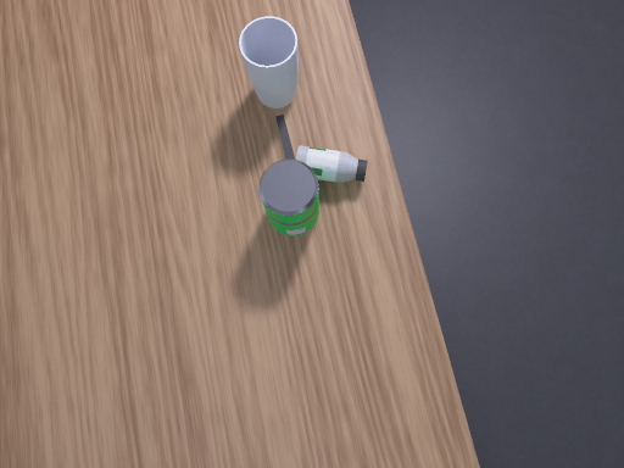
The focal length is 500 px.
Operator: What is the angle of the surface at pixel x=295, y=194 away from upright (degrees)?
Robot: 90°.
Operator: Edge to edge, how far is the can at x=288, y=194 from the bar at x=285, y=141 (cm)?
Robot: 4 cm.
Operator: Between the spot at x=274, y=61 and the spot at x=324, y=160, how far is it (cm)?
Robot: 18 cm.
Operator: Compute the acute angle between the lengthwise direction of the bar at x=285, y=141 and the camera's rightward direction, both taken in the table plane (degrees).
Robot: 76°.
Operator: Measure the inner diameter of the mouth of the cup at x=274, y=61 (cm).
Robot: 7 cm.
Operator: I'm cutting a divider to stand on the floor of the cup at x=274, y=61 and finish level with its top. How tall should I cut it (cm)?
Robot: 12 cm.
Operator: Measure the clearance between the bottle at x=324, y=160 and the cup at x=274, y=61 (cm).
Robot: 8 cm.
